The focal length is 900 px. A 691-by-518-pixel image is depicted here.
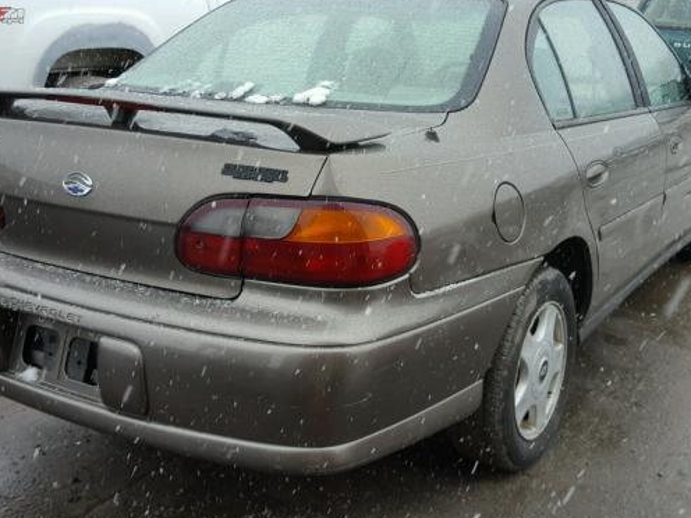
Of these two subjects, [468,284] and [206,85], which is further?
[206,85]

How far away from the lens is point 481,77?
2810 mm

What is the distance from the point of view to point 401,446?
2.38 metres

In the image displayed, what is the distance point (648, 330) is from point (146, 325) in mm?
2828

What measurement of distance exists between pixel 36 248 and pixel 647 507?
1.99m

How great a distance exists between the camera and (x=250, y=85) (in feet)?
9.96

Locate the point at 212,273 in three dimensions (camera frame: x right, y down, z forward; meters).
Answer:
(-0.34, 0.04, 2.27)

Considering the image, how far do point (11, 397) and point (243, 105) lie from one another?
1.11 m

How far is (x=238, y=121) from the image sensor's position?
234 centimetres

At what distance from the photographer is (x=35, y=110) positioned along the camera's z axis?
2641 mm

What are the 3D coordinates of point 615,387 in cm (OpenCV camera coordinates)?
(109, 52, 366)

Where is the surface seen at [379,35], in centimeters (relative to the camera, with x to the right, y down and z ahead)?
(12, -77, 310)

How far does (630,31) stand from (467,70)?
157 centimetres

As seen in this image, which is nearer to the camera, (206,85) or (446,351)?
(446,351)

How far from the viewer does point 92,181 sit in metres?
2.39

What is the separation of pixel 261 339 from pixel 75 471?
1.11 meters

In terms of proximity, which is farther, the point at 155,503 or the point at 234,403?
the point at 155,503

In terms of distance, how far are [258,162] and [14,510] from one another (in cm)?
133

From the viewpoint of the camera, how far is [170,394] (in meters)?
2.25

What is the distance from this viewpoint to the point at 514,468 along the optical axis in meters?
2.91

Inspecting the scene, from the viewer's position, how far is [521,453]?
9.52ft
